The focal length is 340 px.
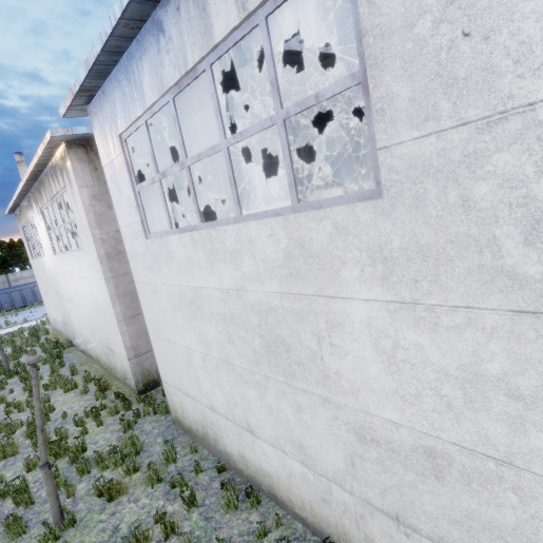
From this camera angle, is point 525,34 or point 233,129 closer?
point 525,34

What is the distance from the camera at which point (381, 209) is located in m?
2.96

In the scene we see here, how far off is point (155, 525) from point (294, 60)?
10.2m

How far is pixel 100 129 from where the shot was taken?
746 cm

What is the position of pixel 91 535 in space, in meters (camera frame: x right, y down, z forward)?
(-3.20, 4.71, 6.15)

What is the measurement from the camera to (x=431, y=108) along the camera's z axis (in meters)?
2.45

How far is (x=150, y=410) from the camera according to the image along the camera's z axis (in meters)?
9.86

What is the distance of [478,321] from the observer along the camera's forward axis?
2.58m

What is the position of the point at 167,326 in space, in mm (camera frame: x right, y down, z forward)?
(-2296, 1217, 7580)

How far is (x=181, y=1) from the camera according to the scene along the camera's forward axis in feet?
14.1

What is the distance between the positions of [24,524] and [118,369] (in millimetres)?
5772

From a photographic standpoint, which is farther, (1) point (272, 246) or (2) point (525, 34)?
(1) point (272, 246)

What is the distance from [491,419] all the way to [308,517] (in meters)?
3.84

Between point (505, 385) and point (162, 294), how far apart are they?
20.6 ft

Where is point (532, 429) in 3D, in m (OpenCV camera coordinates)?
(1.99, 1.20, 2.47)

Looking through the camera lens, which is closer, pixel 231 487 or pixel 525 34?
pixel 525 34

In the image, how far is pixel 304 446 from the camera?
15.8ft

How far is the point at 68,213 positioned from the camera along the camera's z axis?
12.0 m

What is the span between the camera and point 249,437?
6008 millimetres

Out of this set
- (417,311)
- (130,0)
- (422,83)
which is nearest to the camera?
(422,83)

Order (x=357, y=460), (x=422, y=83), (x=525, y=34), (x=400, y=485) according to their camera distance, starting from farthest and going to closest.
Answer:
1. (x=357, y=460)
2. (x=400, y=485)
3. (x=422, y=83)
4. (x=525, y=34)

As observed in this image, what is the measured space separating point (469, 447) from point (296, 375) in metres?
2.14

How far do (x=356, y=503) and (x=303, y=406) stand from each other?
4.41ft
